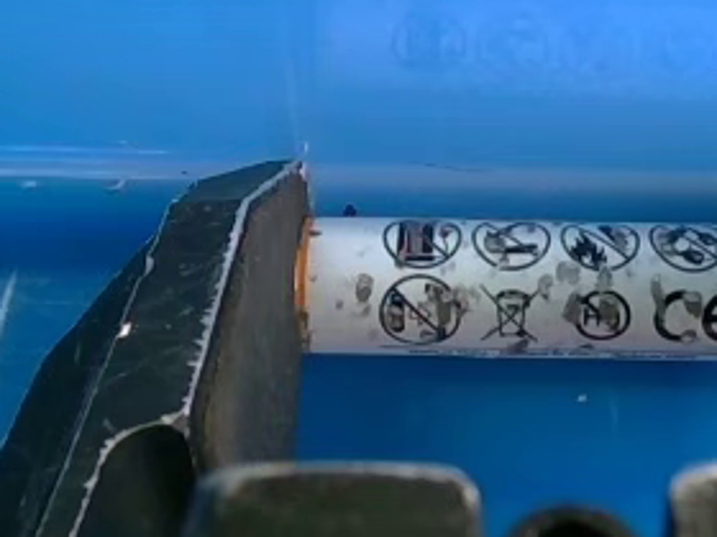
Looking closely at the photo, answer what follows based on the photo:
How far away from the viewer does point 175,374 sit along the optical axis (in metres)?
0.065

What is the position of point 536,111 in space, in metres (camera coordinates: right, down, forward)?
(0.018, -0.016, 0.098)

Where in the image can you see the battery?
(544,287)

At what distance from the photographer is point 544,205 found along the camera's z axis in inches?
4.34

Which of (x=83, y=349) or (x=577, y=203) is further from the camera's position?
(x=577, y=203)

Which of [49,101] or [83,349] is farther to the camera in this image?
[49,101]

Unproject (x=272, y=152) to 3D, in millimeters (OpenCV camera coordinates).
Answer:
(-9, -13, 108)

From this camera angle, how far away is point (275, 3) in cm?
8.1

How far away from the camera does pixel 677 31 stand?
81mm

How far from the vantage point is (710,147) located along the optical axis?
102mm

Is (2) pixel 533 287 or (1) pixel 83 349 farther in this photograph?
(2) pixel 533 287

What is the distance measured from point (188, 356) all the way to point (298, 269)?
0.100 feet

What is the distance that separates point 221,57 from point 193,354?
0.035m

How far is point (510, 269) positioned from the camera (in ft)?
0.309

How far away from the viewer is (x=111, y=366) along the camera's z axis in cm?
6.7

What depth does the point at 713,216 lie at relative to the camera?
4.29 inches

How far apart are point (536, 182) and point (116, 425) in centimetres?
6.1

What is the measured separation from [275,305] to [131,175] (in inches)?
1.26
